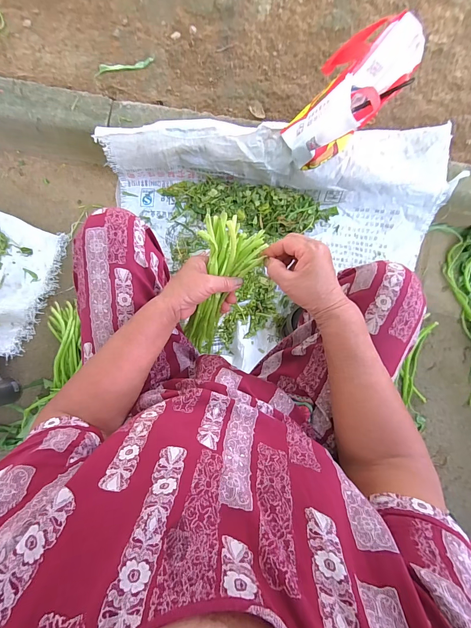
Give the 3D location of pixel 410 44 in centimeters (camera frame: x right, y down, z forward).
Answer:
(33.0, -51.5, 68.3)

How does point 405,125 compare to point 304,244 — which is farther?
point 405,125

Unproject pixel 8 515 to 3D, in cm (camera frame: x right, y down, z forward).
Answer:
(-15.8, 14.0, 17.7)

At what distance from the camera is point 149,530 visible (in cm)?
18.4

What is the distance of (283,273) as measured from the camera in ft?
1.286

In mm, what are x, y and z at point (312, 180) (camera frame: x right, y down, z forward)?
(189, -337, 846)

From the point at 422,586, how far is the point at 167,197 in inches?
36.87

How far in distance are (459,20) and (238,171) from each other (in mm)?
722

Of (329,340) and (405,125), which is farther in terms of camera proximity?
(405,125)

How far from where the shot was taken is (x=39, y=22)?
0.845 m

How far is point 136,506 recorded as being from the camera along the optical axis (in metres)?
0.200

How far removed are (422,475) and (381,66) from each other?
81.4 cm

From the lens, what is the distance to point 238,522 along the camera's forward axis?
0.712 ft

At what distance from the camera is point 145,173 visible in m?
0.877

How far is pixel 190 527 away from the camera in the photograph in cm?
20.0

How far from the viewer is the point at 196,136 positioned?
75.5 centimetres

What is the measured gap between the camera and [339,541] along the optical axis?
0.217 metres

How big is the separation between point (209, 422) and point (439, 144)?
87.5 centimetres

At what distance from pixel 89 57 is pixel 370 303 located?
0.967 meters

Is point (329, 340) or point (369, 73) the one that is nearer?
point (329, 340)

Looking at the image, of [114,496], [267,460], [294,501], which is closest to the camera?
[114,496]

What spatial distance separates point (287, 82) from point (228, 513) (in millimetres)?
1025

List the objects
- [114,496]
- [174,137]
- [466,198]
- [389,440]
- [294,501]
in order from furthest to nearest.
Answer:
[466,198], [174,137], [389,440], [294,501], [114,496]
